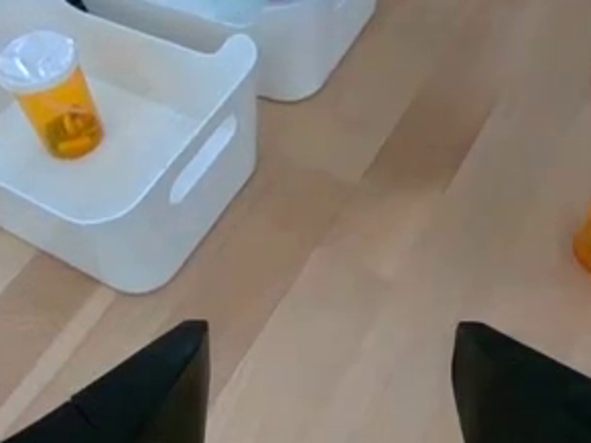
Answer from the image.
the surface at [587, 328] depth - 33.3 centimetres
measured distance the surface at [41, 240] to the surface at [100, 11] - 17.7 centimetres
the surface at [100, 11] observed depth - 44.6 centimetres
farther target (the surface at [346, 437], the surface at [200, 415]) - the surface at [346, 437]
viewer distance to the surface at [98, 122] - 40.9 centimetres
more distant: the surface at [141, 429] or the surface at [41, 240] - the surface at [41, 240]
